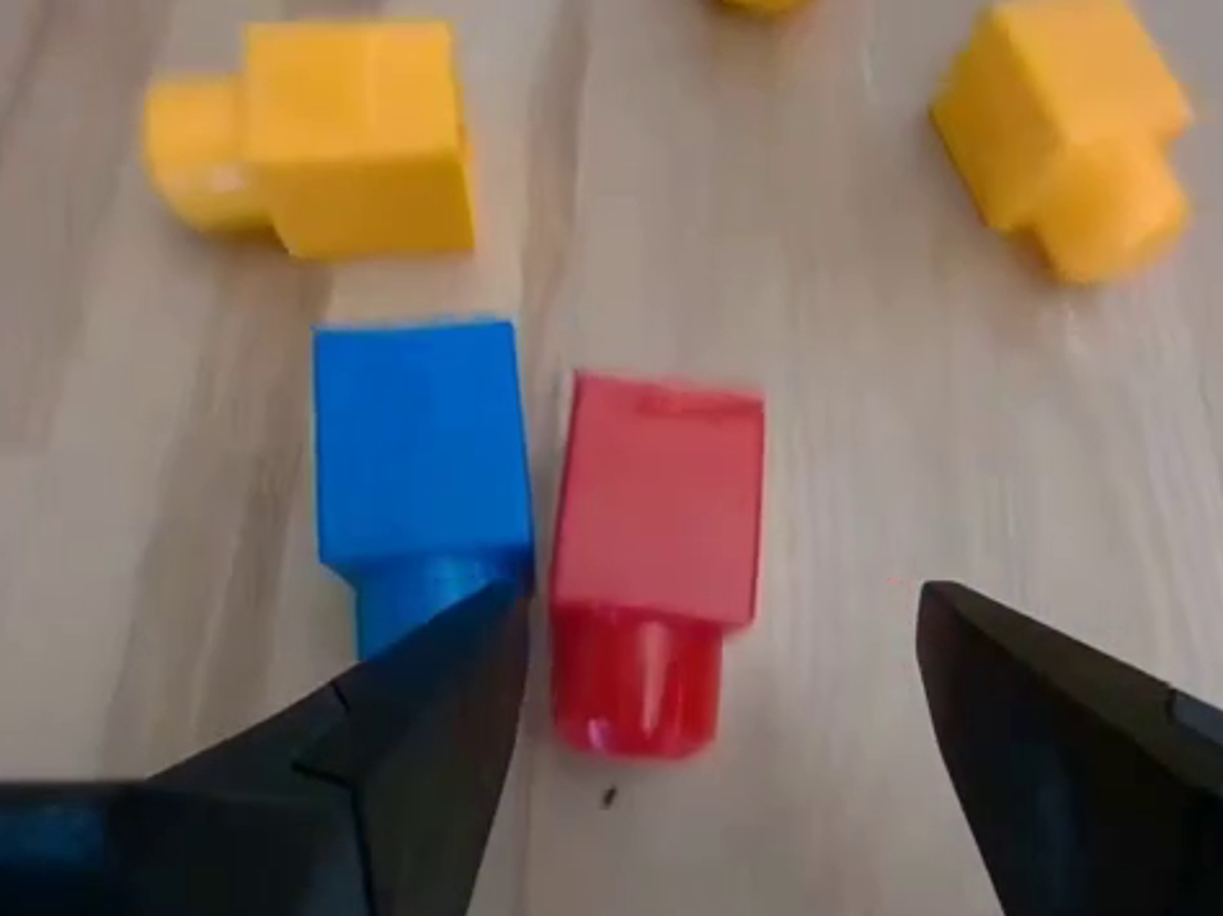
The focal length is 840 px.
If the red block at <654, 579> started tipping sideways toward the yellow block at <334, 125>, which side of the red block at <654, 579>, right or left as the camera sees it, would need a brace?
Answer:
left
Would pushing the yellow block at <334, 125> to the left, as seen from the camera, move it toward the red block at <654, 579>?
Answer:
no
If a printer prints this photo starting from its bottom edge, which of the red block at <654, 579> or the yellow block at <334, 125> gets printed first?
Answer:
the red block
